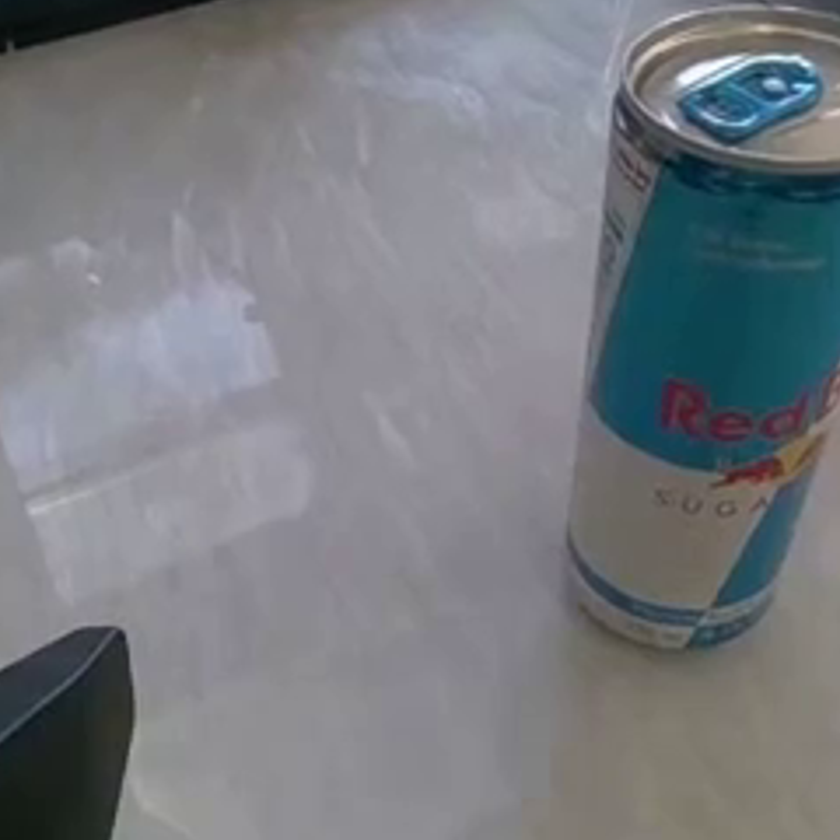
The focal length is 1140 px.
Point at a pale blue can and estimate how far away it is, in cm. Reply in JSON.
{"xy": [733, 341], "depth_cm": 19.9}
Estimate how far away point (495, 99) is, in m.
0.453
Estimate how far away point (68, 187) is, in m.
0.420
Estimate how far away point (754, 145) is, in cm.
18.0
